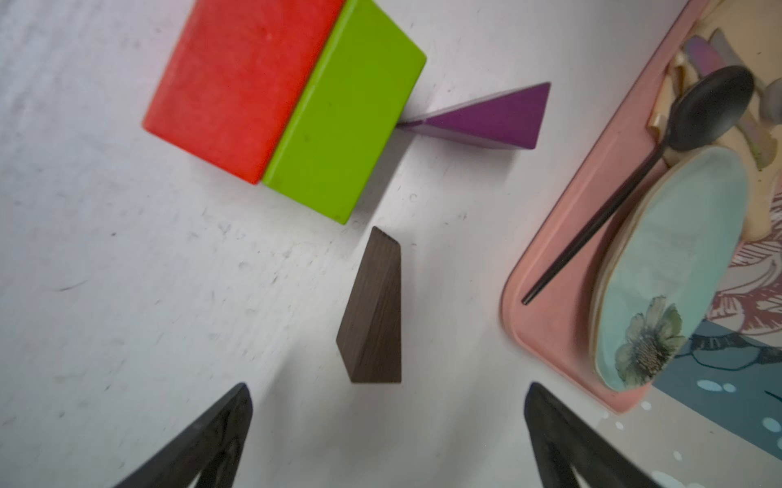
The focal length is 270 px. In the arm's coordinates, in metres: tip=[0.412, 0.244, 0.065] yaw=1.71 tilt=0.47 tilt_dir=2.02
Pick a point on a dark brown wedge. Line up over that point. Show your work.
Dark brown wedge: at (374, 309)
Where the gripper would land: (367, 353)
Gap right in the picture ≈ 0.004 m
Gap up in the picture ≈ 0.019 m
Picture right, in the arm's axes = (cos(yaw), sin(yaw)) = (cos(1.71), sin(1.71)) = (-0.139, 0.990)
Picture up, in the arm's axes = (-sin(yaw), cos(yaw)) = (-0.990, -0.139)
Move = gap right × picture right + gap up × picture up = 0.004 × (-0.139, 0.990) + 0.019 × (-0.990, -0.139) = (-0.019, 0.001) m
Goal = tip + move = (0.412, 0.244) + (-0.019, 0.001) = (0.393, 0.245) m
Length of the move = √((-0.019)² + 0.001²) = 0.019 m
Lined up already (within 0.02 m)? 0.019 < 0.02, so yes
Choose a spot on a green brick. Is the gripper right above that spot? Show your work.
Green brick: at (342, 122)
Where the gripper would land: (367, 353)
Gap right in the picture ≈ -0.006 m
Gap up in the picture ≈ 0.084 m
Picture right, in the arm's axes = (cos(yaw), sin(yaw)) = (cos(1.71), sin(1.71)) = (-0.139, 0.990)
Picture up, in the arm's axes = (-sin(yaw), cos(yaw)) = (-0.990, -0.139)
Move = gap right × picture right + gap up × picture up = -0.006 × (-0.139, 0.990) + 0.084 × (-0.990, -0.139) = (-0.082, -0.018) m
Goal = tip + move = (0.412, 0.244) + (-0.082, -0.018) = (0.330, 0.226) m
Length of the move = √((-0.082)² + (-0.018)²) = 0.084 m
Lined up (within 0.02 m)? 0.084 ≥ 0.02, so no
